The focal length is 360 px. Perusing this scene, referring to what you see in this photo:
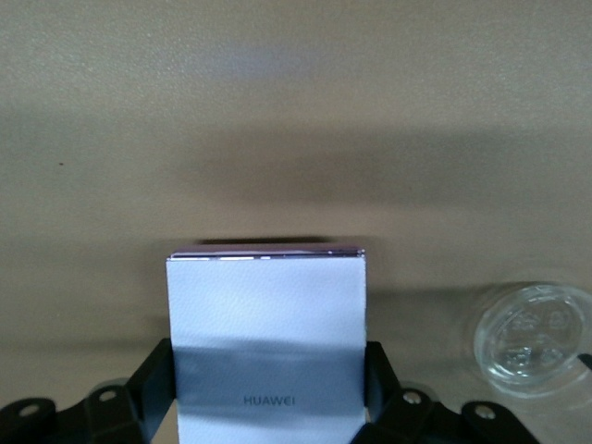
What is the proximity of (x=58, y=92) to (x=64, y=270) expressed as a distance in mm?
74

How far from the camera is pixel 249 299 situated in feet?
0.43

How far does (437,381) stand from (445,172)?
10.9 cm

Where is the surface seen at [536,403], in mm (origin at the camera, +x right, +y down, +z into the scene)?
(127, 96, 189)

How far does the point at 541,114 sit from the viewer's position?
0.14m

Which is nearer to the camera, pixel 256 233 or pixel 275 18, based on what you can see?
pixel 275 18

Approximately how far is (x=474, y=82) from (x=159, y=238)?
0.14 meters

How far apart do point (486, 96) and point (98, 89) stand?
151mm

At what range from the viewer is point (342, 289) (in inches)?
5.13

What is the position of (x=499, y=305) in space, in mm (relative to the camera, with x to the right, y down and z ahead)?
(97, 40, 171)

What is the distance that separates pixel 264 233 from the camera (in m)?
0.15

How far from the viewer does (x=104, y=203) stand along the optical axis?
5.80 inches

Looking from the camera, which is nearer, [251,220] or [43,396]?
[251,220]

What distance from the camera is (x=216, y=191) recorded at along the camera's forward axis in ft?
0.49

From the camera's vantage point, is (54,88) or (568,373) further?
(568,373)

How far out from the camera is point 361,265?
0.13 m

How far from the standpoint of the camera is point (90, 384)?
174 millimetres
